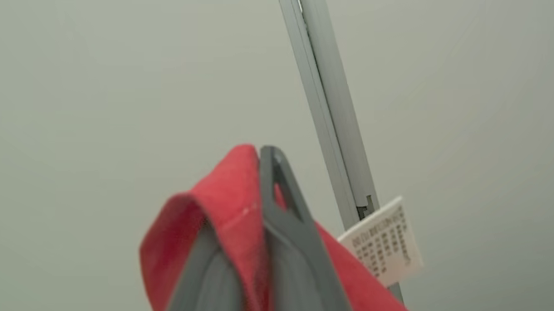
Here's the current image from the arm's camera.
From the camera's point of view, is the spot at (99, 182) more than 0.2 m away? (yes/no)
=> Yes.
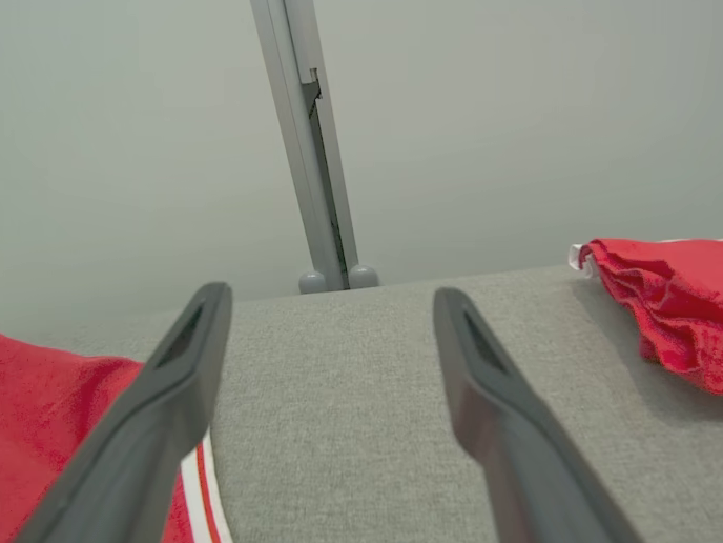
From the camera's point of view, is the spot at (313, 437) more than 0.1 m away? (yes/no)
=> Yes.
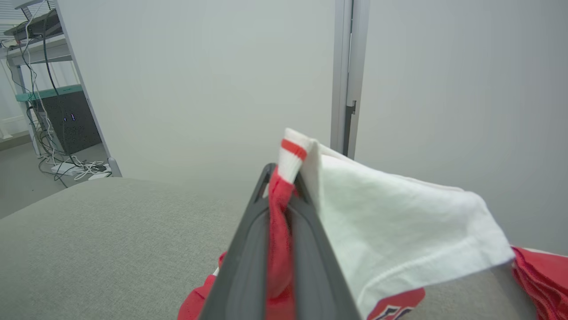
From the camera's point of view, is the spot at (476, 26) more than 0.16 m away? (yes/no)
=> Yes.
